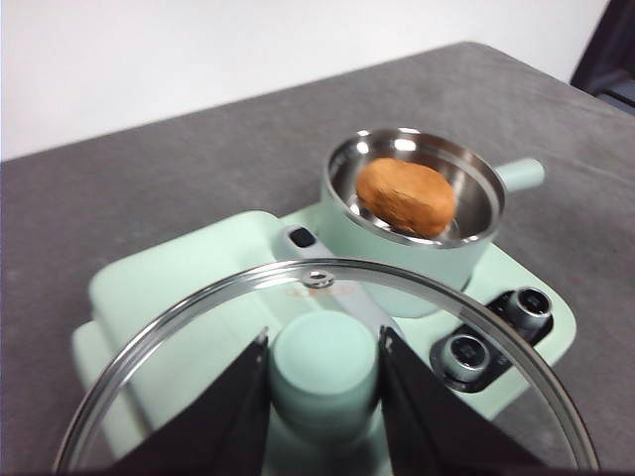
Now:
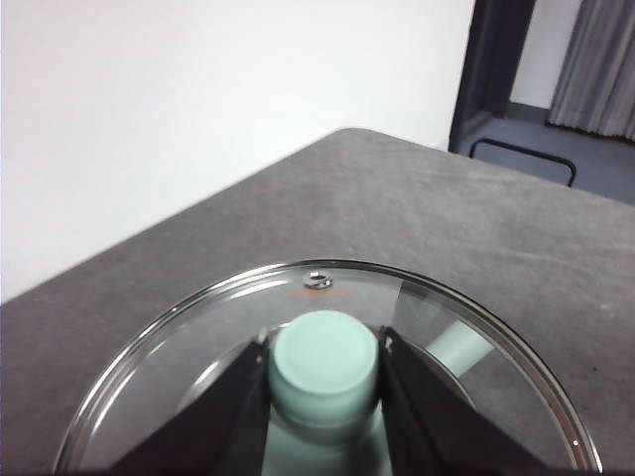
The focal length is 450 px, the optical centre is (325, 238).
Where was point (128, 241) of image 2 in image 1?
[279, 92]
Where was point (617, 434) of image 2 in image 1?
[612, 288]
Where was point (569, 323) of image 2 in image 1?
[608, 220]
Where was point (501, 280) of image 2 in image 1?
[565, 180]
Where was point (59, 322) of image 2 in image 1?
[231, 131]
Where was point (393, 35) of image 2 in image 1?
out of view
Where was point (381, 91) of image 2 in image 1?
[512, 14]
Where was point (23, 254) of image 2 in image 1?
[213, 79]
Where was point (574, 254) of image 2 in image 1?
out of view
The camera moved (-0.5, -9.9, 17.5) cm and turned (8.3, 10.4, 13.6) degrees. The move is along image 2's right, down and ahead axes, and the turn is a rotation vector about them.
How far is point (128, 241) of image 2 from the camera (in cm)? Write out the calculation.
In image 1: (279, 92)
Lens distortion: small
Without the rotation = (279, 92) rotated by (-8.3, -10.4, -13.6) degrees = (171, 181)
Parallax in y = 181 - 241 = -60 px
Pixels from centre = 181 - 238 = -57 px
Depth = (focal length * move down - pixels from centre * move ahead) / parallax = (450 * (-9.9) - (-57) * 17.5) / (-60) = (-4455 - (-997.5)) / (-60) = -3457.5 / (-60) = 57.6 cm
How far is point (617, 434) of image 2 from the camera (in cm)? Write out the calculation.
In image 1: (612, 288)
Lens distortion: small
Without the rotation = (612, 288) rotated by (-8.3, -10.4, -13.6) degrees = (522, 292)
Parallax in y = 292 - 434 = -142 px
Pixels from centre = 292 - 238 = 54 px
Depth = (focal length * move down - pixels from centre * move ahead) / parallax = (450 * (-9.9) - 54 * 17.5) / (-142) = (-4455 - 945) / (-142) = -5400 / (-142) = 38.0 cm
